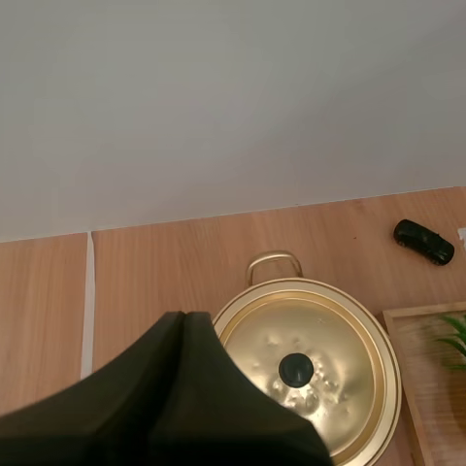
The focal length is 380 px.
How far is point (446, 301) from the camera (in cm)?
41.3
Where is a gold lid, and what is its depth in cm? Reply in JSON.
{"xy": [303, 340], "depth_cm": 33.5}
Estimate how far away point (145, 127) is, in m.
0.327
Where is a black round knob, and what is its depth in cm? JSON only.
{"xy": [296, 366], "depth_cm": 31.8}
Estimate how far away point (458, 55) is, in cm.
29.2
